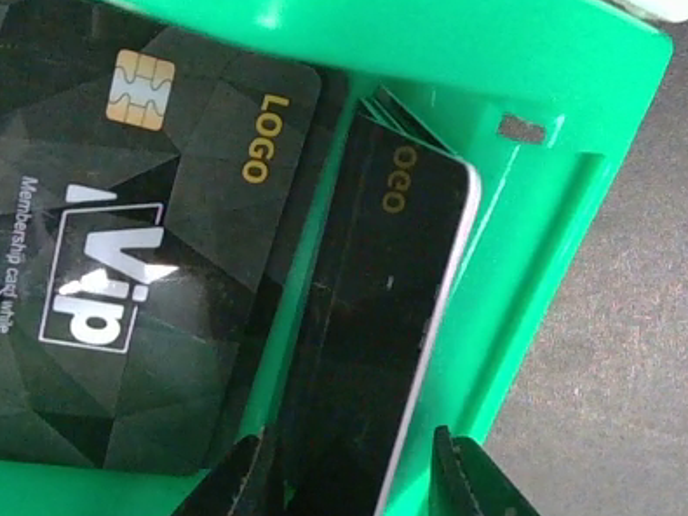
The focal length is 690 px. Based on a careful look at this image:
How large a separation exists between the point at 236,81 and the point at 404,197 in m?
0.042

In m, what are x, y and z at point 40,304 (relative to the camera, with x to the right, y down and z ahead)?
(-0.050, 0.008, 0.114)

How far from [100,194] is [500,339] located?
0.211ft

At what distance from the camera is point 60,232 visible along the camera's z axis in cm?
10.8

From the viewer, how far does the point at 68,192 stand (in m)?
0.105

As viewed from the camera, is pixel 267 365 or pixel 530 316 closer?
pixel 530 316

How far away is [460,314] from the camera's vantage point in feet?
0.280

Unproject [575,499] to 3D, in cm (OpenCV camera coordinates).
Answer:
(5.0, 5.2, 14.7)

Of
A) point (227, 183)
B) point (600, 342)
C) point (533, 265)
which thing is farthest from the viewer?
point (600, 342)

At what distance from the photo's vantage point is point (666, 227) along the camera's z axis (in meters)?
0.121

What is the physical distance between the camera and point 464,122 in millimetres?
74

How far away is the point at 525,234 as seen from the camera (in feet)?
0.273

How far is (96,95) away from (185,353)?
4.7cm

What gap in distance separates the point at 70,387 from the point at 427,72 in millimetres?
92

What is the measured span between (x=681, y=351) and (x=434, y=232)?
0.086 meters

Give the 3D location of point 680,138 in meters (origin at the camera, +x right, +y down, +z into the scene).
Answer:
(0.058, -0.020, 0.115)

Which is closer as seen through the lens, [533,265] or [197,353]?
[533,265]

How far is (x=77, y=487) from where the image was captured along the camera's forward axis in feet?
0.422

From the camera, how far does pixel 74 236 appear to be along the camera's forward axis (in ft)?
0.358

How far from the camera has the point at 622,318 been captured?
0.129 meters

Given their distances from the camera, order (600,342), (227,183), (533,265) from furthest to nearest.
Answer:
(600,342) > (227,183) > (533,265)

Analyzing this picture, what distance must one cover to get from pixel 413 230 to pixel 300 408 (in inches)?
1.19

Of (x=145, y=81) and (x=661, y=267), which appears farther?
(x=661, y=267)
